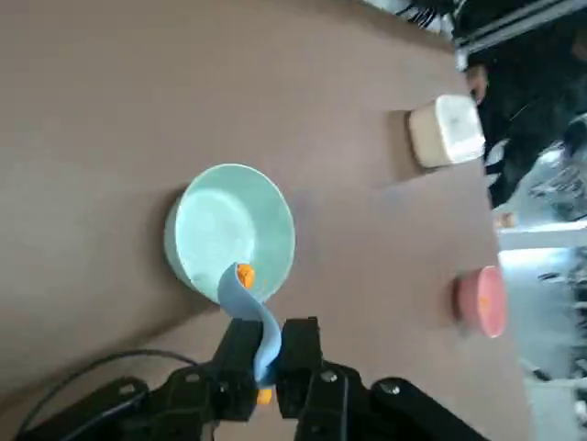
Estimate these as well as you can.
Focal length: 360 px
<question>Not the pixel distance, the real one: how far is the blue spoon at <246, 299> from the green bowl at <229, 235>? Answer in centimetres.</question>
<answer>18.0 centimetres</answer>
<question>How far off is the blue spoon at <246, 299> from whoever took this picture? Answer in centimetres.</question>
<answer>16.3 centimetres</answer>
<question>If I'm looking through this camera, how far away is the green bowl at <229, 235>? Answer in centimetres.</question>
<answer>33.7 centimetres</answer>
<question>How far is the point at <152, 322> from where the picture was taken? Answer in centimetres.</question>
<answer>28.1 centimetres</answer>
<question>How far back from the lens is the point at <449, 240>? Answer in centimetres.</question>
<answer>71.1 centimetres</answer>
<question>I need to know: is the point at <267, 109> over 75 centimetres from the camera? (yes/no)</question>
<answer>No</answer>
